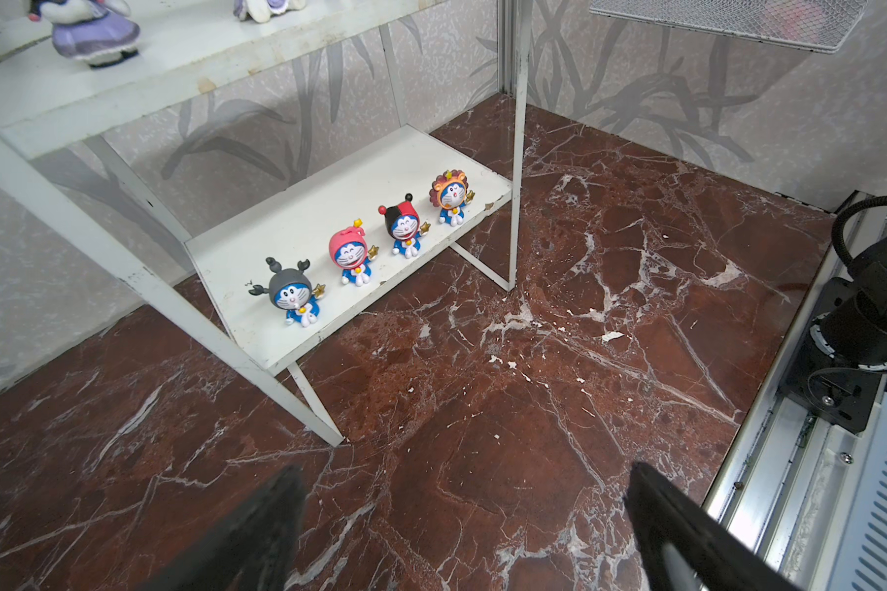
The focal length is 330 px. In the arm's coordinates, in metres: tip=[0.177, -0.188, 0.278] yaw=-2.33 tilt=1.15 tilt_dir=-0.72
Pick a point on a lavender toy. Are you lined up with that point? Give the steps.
Lavender toy: at (94, 31)
Where the gripper would land if lowered straight down: (486, 551)
Gap right in the picture ≈ -0.141 m
Gap up in the picture ≈ 0.142 m
Picture right, in the arm's axes = (cos(yaw), sin(yaw)) = (cos(-2.33), sin(-2.33)) = (-0.688, -0.725)
Picture up, in the arm's axes = (-sin(yaw), cos(yaw)) = (0.725, -0.688)
Move = gap right × picture right + gap up × picture up = -0.141 × (-0.688, -0.725) + 0.142 × (0.725, -0.688) = (0.200, 0.005) m
Target = tip + move = (0.177, -0.188) + (0.200, 0.005) = (0.377, -0.183) m
Length of the move = √(0.200² + 0.005²) = 0.200 m
Lined up (within 0.02 m)? 0.200 ≥ 0.02, so no
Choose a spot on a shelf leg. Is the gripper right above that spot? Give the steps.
Shelf leg: at (297, 374)
Where the gripper would land if lowered straight down: (486, 551)
Gap right in the picture ≈ -0.234 m
Gap up in the picture ≈ 0.176 m
Picture right, in the arm's axes = (cos(yaw), sin(yaw)) = (cos(-2.33), sin(-2.33)) = (-0.688, -0.725)
Picture up, in the arm's axes = (-sin(yaw), cos(yaw)) = (0.725, -0.688)
Move = gap right × picture right + gap up × picture up = -0.234 × (-0.688, -0.725) + 0.176 × (0.725, -0.688) = (0.289, 0.049) m
Target = tip + move = (0.177, -0.188) + (0.289, 0.049) = (0.466, -0.139) m
Length of the move = √(0.289² + 0.049²) = 0.293 m
Lined up (within 0.02 m)? 0.293 ≥ 0.02, so no
